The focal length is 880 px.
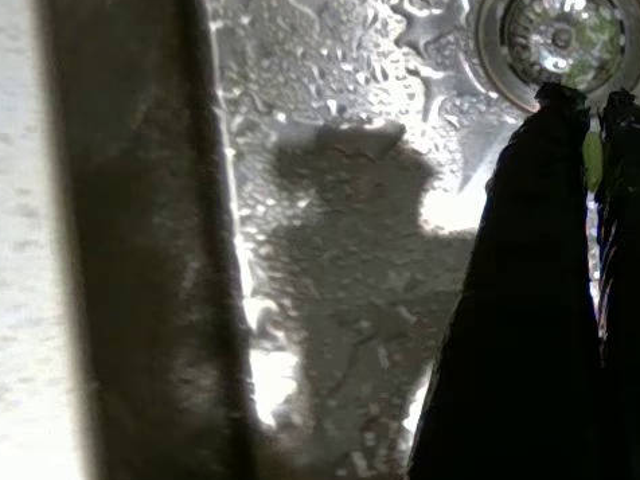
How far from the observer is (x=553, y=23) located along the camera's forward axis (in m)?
0.549

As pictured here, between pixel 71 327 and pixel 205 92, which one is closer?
pixel 71 327

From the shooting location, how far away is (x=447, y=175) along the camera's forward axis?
0.548m

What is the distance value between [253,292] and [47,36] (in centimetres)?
22.6

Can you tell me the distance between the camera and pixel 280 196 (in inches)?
21.83

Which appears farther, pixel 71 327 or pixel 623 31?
pixel 623 31

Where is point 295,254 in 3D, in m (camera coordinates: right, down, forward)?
(-0.013, 0.009, 0.552)

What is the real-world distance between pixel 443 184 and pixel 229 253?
5.37 inches

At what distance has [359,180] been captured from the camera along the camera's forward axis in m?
0.552

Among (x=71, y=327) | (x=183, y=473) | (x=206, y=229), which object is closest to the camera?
(x=71, y=327)

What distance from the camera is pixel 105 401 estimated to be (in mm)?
358

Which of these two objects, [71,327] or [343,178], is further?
[343,178]

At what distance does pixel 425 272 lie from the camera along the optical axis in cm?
54.6

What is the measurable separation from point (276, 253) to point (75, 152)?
0.648 feet

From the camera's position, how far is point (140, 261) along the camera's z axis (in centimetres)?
41.9

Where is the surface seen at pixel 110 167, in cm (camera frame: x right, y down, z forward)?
(-8.9, -3.2, 40.8)

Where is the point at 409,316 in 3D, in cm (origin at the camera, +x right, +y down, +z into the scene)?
(5.6, 4.7, 54.6)

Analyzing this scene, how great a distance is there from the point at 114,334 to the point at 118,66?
5.25 inches

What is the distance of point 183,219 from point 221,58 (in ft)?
0.417

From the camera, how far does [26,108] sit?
36.1 cm

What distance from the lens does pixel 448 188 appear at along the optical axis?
0.547m

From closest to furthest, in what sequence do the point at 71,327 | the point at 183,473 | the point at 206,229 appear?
the point at 71,327 < the point at 183,473 < the point at 206,229

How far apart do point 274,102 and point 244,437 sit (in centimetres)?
20.2
